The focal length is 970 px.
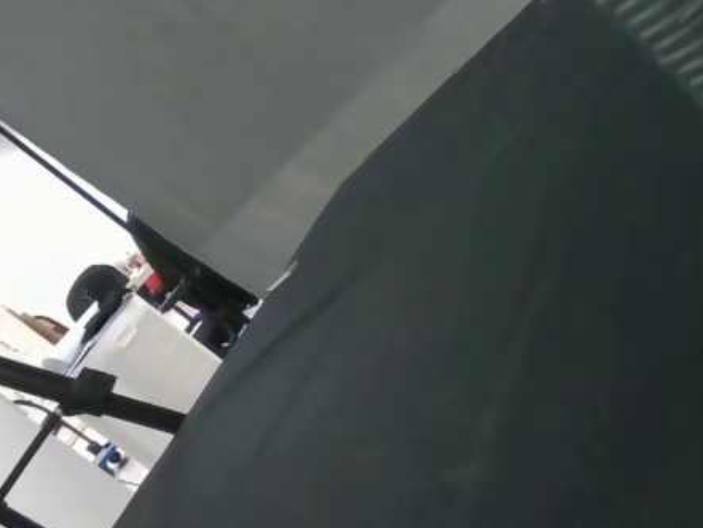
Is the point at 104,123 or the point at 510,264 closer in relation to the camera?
the point at 510,264

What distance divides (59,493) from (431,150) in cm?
177.3

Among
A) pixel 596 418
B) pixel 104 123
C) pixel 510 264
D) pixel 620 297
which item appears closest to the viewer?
pixel 596 418

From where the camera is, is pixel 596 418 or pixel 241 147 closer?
pixel 596 418

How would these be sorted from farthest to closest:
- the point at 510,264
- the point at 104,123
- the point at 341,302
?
1. the point at 104,123
2. the point at 341,302
3. the point at 510,264

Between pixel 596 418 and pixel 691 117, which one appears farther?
pixel 691 117

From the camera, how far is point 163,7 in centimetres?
180.7

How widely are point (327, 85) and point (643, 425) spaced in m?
1.729

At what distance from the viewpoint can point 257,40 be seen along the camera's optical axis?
1.839 meters

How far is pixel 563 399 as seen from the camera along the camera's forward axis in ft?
0.889

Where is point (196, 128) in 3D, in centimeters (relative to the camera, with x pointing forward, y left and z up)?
(205.1, 32.6, 28.6)

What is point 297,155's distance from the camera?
81.78 inches

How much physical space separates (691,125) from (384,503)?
16.5 centimetres

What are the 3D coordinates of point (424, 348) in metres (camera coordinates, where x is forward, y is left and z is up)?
(0.403, -0.030, -0.035)

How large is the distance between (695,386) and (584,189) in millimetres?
166

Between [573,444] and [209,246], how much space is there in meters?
2.181

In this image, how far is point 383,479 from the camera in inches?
13.42

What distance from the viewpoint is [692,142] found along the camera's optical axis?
1.055 ft

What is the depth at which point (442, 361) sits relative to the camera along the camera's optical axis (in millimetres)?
374

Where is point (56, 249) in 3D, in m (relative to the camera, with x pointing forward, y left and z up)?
(7.010, 2.108, 0.104)

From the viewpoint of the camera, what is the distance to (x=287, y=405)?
0.528m

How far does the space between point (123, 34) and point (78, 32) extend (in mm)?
91

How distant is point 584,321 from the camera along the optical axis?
294mm
